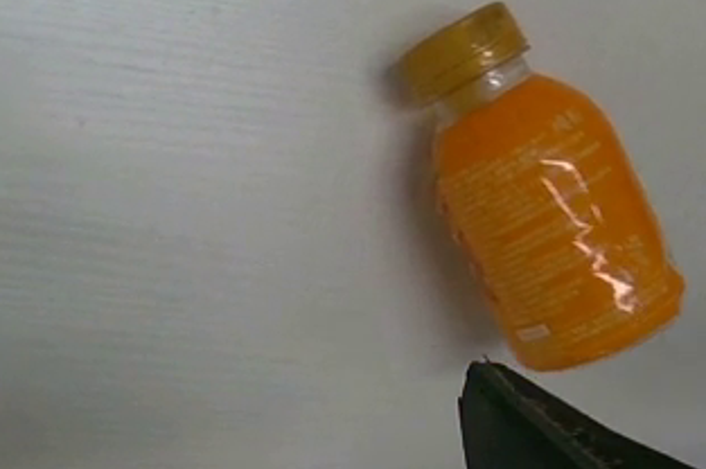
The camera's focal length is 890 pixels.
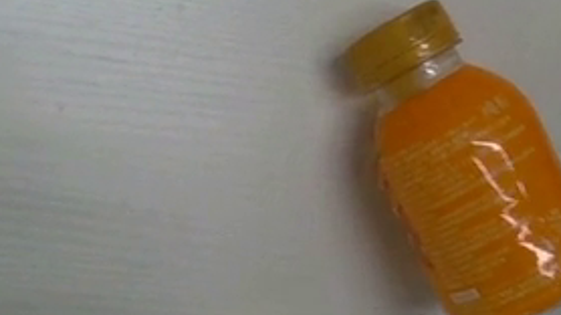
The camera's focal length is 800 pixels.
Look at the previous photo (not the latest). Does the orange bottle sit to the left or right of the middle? right
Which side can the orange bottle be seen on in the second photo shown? right
